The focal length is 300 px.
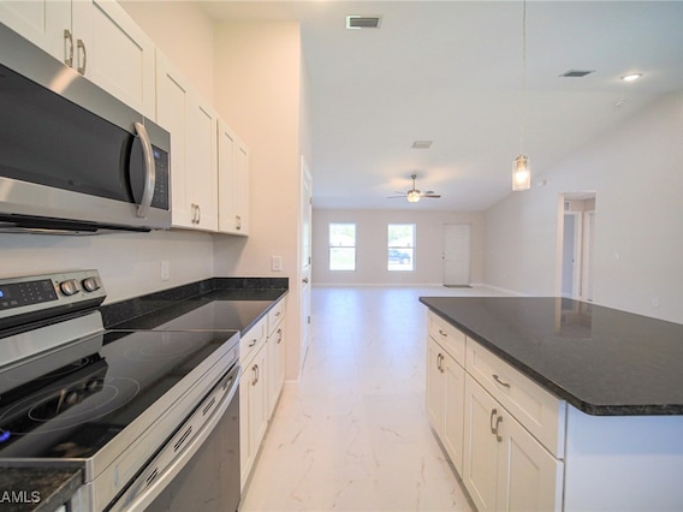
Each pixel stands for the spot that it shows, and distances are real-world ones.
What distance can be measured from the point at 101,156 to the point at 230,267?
1858 millimetres

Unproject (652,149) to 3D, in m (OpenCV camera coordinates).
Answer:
(4.63, -1.59, 4.49)

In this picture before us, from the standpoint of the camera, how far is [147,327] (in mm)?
1433

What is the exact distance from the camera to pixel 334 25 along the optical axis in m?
2.74

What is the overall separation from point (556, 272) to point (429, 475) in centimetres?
629

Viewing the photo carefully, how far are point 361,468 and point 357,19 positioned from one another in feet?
11.3

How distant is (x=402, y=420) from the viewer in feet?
7.50

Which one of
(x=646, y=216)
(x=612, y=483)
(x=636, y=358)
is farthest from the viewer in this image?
(x=646, y=216)

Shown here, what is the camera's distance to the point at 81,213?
2.85 ft

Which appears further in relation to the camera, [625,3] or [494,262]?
[494,262]

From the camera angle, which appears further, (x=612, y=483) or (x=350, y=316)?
(x=350, y=316)

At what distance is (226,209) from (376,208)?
757 cm

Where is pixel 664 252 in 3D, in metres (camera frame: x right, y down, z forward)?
(4.58, -0.04, 4.28)

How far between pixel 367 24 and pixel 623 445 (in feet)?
10.7

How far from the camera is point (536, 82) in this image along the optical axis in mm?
3793

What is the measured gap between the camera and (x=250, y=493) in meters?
1.61

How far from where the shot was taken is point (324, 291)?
8455 millimetres

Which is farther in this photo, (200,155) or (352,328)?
(352,328)

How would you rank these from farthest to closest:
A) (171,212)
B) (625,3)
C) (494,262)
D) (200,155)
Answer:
(494,262), (625,3), (200,155), (171,212)

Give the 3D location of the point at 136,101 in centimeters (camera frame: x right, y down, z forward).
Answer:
(-84, -63, 125)

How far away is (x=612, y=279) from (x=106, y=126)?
677cm

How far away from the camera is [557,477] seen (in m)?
0.88

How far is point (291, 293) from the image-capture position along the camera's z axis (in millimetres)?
2783
